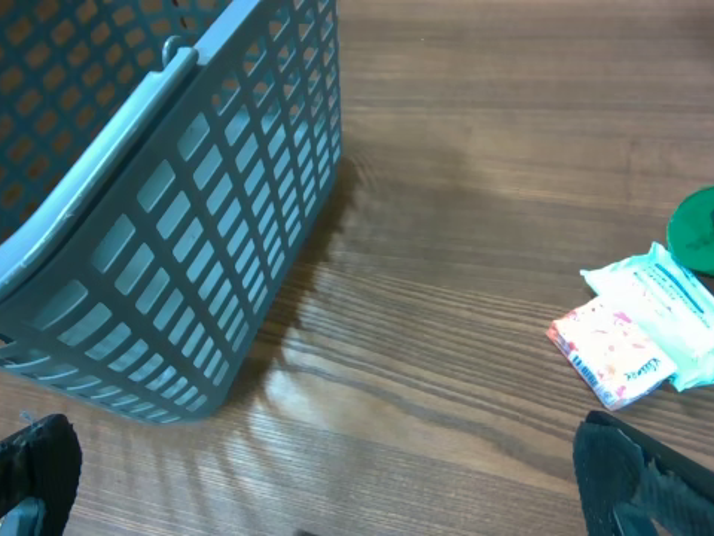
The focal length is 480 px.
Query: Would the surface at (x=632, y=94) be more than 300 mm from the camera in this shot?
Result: Yes.
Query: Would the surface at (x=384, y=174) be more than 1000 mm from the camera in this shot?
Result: No.
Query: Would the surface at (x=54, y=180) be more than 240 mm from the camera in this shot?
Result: Yes.
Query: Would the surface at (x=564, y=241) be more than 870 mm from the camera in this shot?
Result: No.
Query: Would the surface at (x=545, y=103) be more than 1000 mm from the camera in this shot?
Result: No.
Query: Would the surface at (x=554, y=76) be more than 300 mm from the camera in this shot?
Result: Yes.
